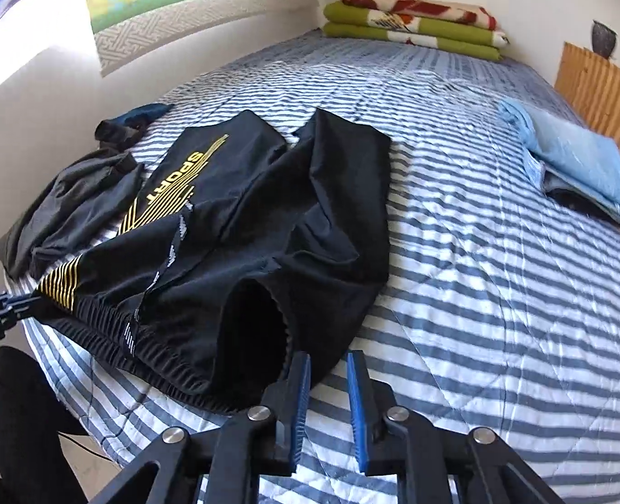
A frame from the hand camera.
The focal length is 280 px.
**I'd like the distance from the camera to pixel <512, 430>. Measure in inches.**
Pixel <512, 430> sits about 5.5 inches away.

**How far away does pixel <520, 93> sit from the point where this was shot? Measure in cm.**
Roughly 62.2 centimeters from the viewpoint.

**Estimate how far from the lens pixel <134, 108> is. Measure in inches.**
Roughly 29.4 inches.

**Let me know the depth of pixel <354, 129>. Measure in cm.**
The camera is 35.0 centimeters from pixel <354, 129>.

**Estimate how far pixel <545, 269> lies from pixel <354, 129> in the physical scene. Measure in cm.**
Approximately 29.3 centimeters.

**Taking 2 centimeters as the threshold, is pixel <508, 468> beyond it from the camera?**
Yep.

